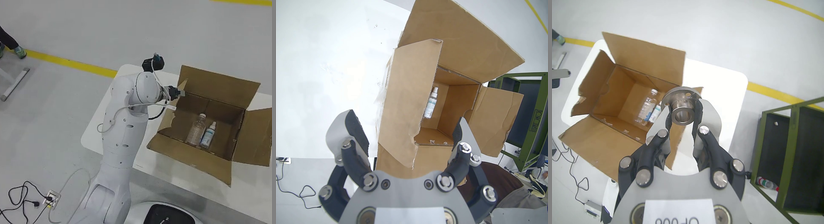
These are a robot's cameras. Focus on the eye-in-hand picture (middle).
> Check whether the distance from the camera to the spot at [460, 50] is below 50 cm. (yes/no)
yes
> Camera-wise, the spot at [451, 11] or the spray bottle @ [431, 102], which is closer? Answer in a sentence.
Of the two, the spot at [451, 11] and the spray bottle @ [431, 102], the one nearest the camera is the spot at [451, 11].
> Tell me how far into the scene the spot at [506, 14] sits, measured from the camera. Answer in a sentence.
Measured from the camera, the spot at [506, 14] is 126.1 cm away.
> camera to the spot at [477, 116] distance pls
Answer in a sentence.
From the lens, the spot at [477, 116] is about 35.5 cm away.
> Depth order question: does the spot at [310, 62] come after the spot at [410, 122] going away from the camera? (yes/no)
yes
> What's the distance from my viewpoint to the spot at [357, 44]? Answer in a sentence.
The spot at [357, 44] is at a depth of 32.4 cm.
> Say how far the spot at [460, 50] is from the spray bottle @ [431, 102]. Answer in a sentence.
The straight-line distance between the spot at [460, 50] and the spray bottle @ [431, 102] is 22.9 cm.
